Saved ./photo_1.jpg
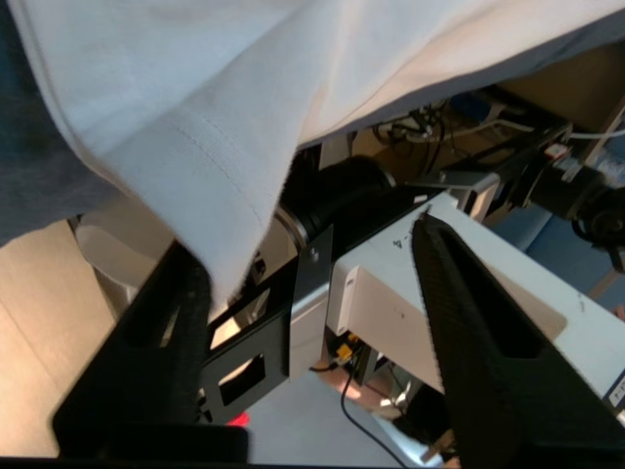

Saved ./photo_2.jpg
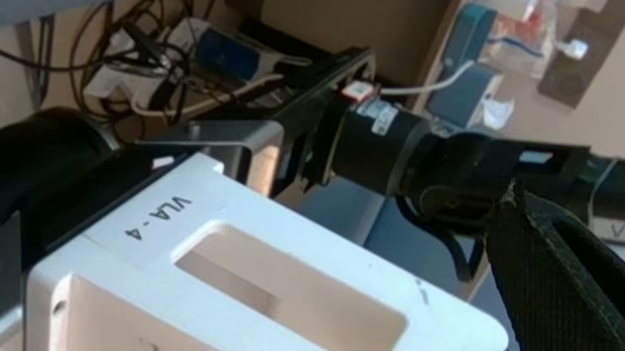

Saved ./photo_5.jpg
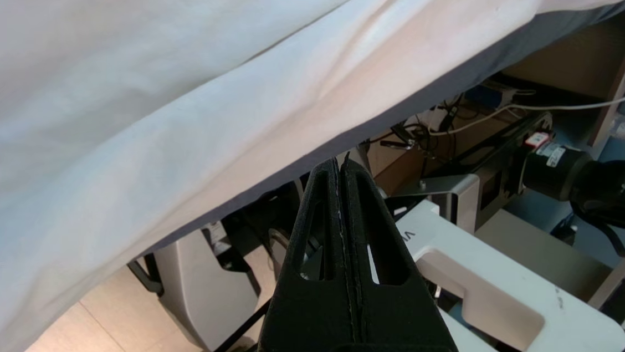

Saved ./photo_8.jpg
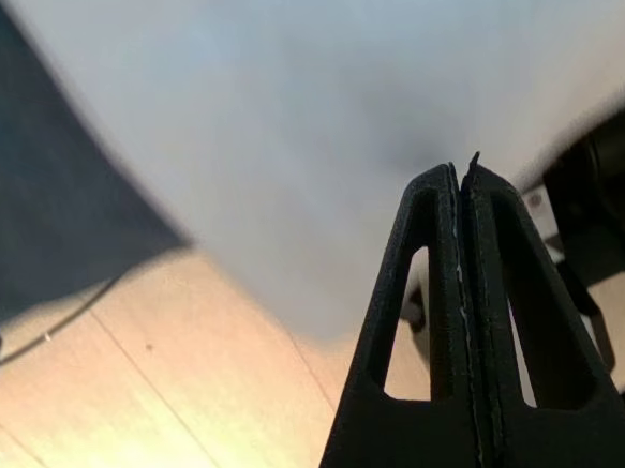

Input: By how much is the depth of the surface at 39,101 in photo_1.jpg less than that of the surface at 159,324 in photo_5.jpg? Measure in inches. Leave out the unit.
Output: 35.8
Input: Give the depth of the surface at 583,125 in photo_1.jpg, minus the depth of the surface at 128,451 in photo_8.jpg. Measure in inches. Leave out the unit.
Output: 9.4
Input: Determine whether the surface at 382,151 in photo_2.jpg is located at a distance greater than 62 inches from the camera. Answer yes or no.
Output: no
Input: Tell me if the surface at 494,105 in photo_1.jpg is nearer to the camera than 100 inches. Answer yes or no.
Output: yes
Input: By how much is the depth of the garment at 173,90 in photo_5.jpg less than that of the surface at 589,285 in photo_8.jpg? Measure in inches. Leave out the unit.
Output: 22.3
